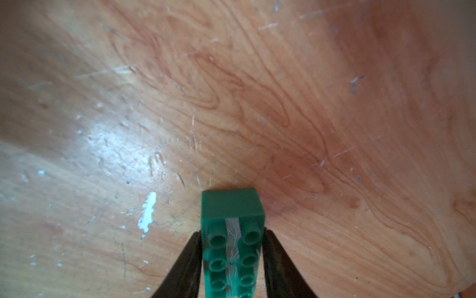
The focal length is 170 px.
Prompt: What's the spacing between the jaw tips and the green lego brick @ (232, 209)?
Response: Approximately 2.4 centimetres.

